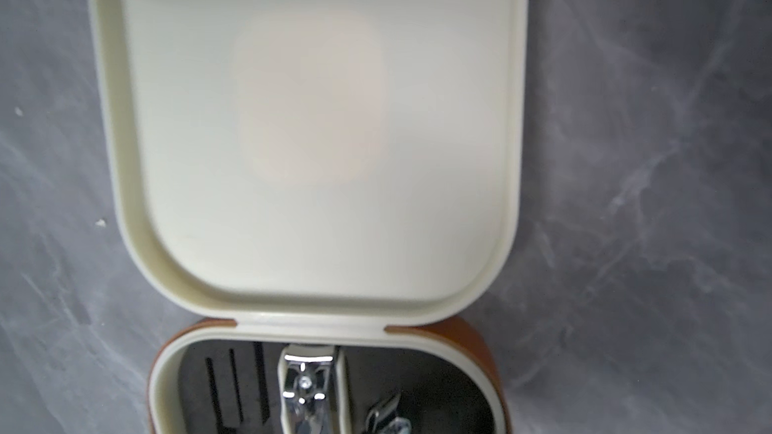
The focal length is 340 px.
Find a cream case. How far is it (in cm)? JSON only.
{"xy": [311, 99], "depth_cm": 8.9}
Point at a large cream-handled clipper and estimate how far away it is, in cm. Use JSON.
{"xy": [314, 414], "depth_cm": 9.7}
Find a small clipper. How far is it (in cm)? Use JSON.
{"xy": [391, 429], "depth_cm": 9.7}
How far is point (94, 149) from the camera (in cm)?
10.1
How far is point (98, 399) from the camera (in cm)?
12.7
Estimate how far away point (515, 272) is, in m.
0.10
